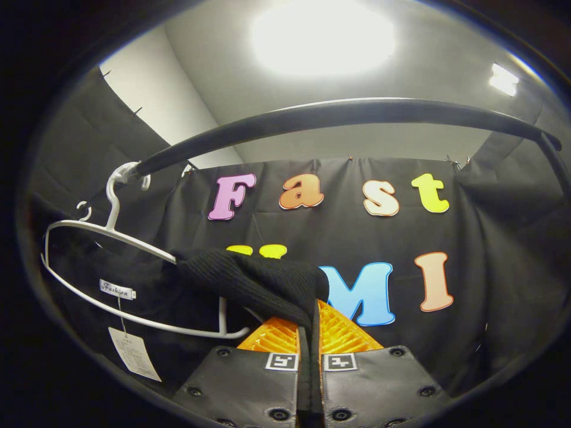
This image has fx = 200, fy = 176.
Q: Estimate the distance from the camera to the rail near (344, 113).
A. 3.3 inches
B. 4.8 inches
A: A
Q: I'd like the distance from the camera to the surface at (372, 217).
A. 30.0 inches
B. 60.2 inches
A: A
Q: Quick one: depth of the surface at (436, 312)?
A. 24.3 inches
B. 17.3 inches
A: B
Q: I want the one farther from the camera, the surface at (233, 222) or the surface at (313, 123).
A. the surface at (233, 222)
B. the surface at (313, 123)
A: A
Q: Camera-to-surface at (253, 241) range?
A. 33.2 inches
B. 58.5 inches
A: A
